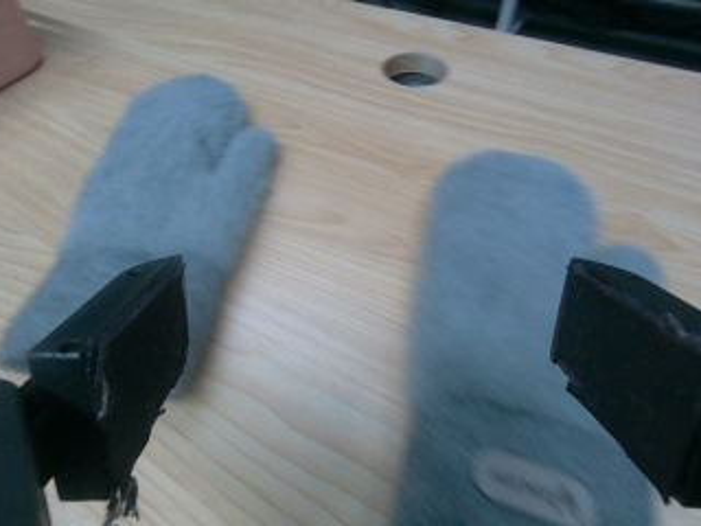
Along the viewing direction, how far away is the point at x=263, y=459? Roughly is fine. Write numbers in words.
nineteen centimetres
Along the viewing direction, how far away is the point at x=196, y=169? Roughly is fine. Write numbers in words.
twenty-six centimetres
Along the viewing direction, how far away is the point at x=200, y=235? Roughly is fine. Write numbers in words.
twenty-three centimetres
